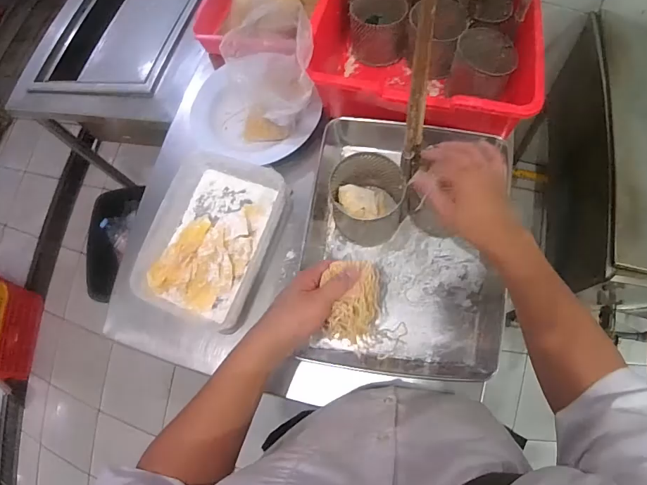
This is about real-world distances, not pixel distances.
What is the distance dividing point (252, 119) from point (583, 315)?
1.814ft

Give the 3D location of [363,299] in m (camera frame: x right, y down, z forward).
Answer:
(0.046, 0.065, 0.490)

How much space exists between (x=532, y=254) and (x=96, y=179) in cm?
182.9

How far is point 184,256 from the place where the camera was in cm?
61.0

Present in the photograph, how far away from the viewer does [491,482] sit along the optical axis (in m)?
0.258

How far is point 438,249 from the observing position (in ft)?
2.035

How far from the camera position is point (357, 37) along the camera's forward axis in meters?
0.718

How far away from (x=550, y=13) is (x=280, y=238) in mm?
842

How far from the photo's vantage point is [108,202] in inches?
47.41

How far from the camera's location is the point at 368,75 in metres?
0.721

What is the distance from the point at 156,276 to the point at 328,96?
1.266 feet

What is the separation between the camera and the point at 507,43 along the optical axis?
0.595 metres

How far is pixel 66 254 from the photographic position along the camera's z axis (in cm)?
164.0

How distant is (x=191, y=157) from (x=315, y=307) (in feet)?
1.110

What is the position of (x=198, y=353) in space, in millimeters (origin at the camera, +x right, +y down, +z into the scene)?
(-183, 165, 606)

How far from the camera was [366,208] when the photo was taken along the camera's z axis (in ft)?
2.075

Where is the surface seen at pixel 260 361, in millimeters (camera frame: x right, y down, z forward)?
(-66, 124, 438)

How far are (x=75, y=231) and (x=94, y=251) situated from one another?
63.0cm
